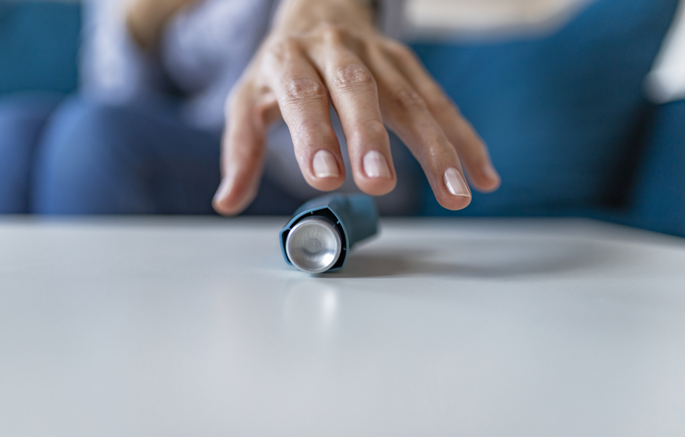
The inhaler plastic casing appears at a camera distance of 26.9 cm.
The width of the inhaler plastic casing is 3.1 cm.
